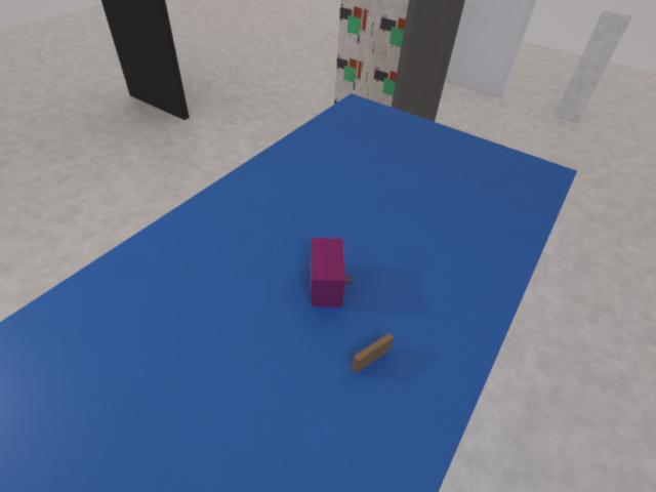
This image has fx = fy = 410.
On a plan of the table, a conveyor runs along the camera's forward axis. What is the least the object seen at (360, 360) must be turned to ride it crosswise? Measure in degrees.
36°
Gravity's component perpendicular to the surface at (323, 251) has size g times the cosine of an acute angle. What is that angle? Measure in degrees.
0°
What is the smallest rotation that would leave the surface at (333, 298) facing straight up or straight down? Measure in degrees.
90°
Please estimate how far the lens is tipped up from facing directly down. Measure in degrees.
45°
